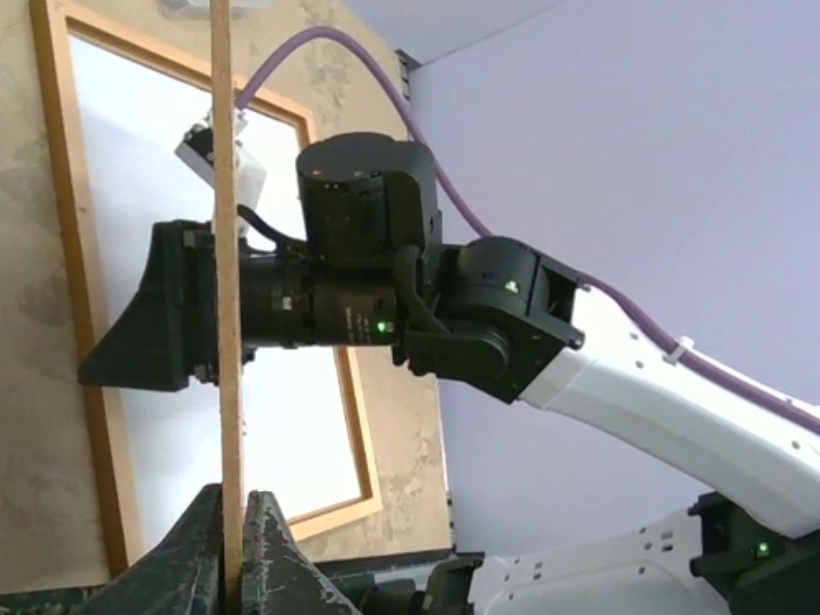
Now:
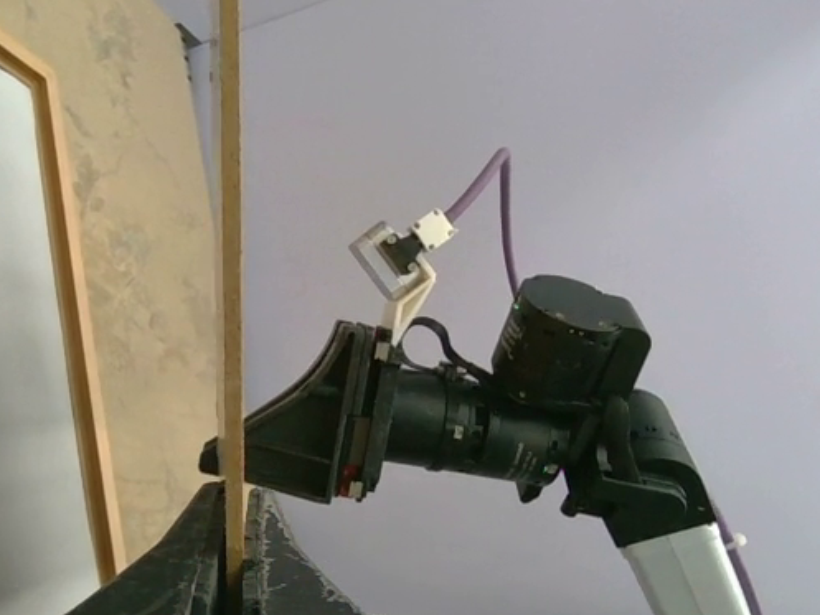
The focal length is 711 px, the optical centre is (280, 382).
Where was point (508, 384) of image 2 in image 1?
moved
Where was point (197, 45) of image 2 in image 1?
[417, 67]
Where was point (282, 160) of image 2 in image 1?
[490, 167]
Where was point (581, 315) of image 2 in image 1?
moved
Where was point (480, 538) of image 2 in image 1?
hidden
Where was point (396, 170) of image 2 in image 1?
[603, 169]
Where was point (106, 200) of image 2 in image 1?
hidden
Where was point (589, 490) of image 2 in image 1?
moved
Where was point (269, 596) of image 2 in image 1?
on the gripper
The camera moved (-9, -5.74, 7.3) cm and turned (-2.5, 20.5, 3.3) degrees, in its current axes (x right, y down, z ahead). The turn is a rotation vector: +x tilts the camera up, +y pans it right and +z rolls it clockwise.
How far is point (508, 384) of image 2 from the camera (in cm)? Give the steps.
Same point in image 1: it moved, so can't triangulate
Depth by eye ≈ 39.1 cm
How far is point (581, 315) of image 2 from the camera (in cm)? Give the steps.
Same point in image 1: it moved, so can't triangulate
Depth by eye ≈ 36.2 cm
